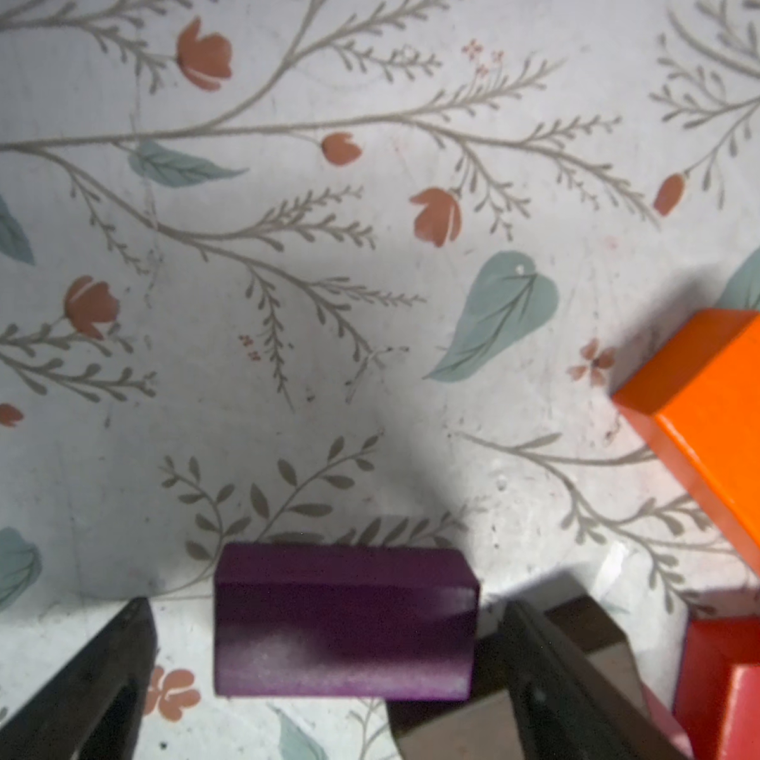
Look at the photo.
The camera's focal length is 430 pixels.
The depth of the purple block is 9 centimetres.
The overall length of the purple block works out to 6 centimetres.
